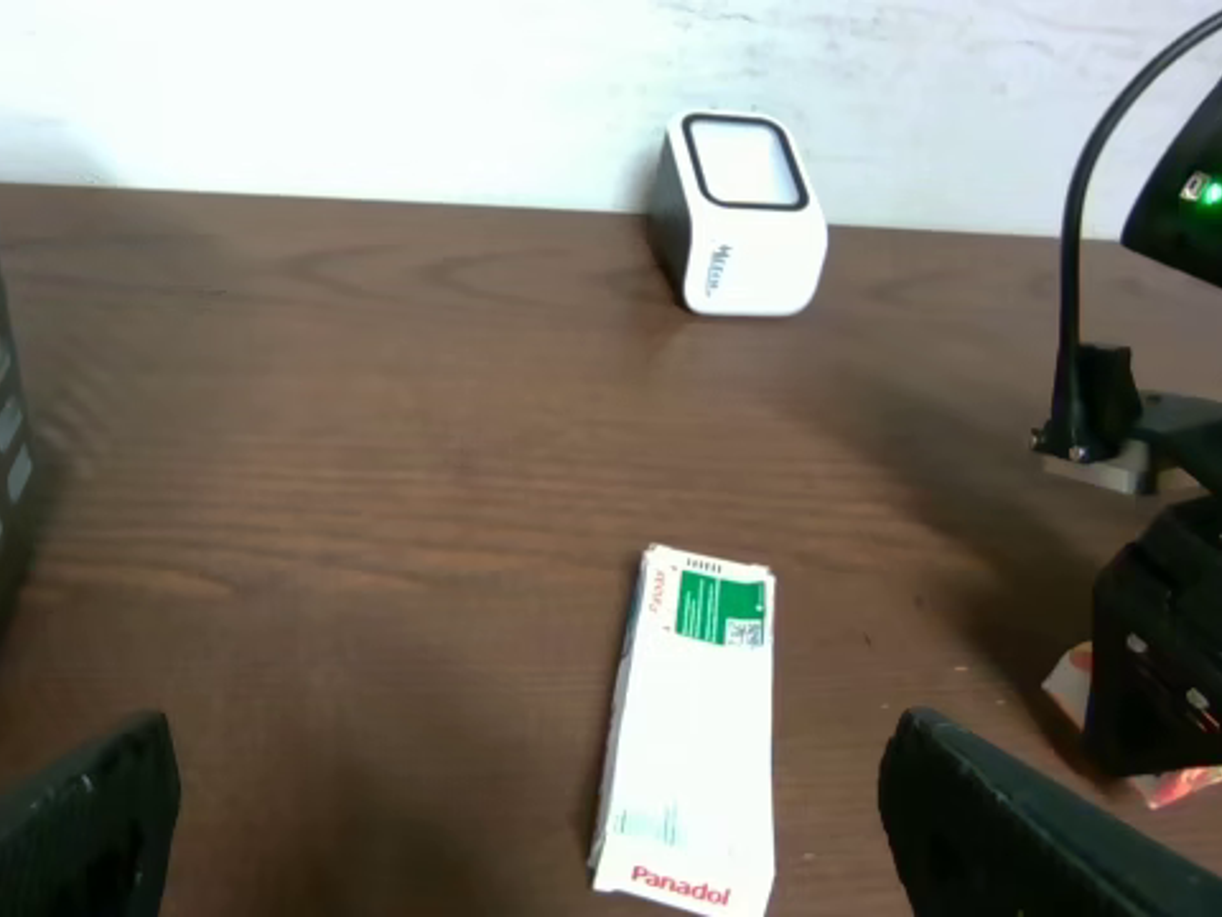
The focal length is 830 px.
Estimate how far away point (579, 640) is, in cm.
32.5
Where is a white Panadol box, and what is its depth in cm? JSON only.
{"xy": [686, 811], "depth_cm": 25.6}
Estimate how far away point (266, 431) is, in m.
0.390
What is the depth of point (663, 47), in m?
0.542
